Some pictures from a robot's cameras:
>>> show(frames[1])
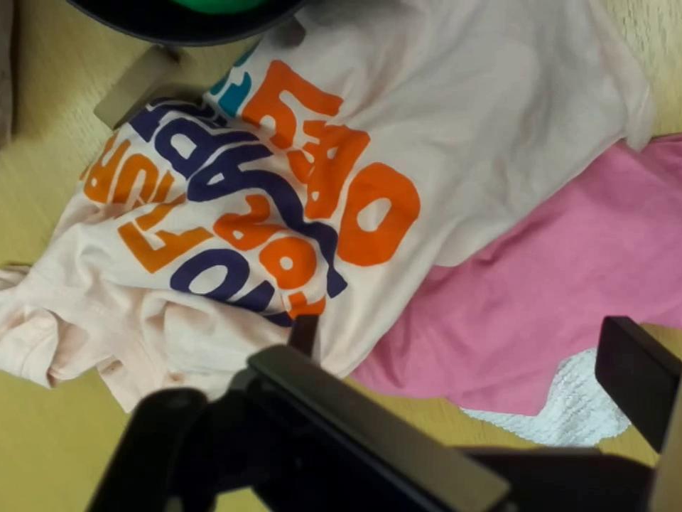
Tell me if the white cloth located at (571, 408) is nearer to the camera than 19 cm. Nope
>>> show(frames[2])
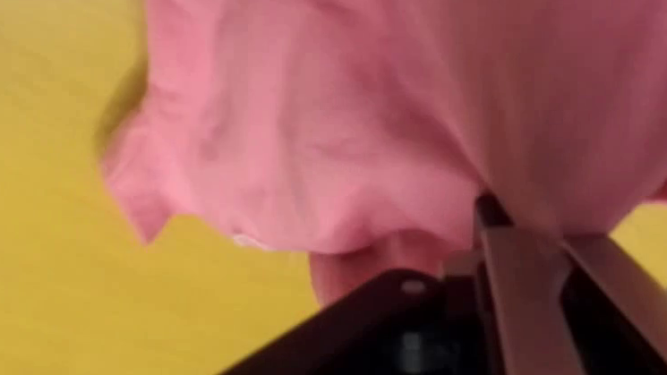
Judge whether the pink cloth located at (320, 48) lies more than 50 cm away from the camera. Nope
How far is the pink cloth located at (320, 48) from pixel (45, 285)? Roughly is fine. Roughly 24 cm
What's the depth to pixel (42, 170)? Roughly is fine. Roughly 32 cm
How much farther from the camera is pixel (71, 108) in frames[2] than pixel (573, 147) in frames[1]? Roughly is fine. 8 cm
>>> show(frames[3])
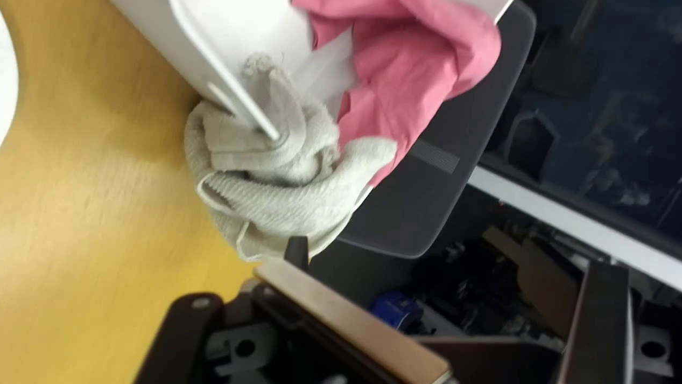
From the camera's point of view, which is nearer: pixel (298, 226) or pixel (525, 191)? Pixel (298, 226)
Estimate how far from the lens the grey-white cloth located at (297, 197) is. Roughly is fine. Roughly 30 cm
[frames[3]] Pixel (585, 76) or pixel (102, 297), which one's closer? Pixel (102, 297)
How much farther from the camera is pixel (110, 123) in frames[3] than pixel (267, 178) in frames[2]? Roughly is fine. 6 cm
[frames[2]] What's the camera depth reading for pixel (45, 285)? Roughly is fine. Roughly 39 cm
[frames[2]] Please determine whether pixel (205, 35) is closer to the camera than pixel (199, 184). Yep
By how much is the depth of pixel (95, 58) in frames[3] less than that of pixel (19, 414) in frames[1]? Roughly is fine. 11 cm
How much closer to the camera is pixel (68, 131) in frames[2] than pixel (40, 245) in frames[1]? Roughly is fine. 5 cm
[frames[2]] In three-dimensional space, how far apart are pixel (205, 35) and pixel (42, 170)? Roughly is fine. Roughly 12 cm
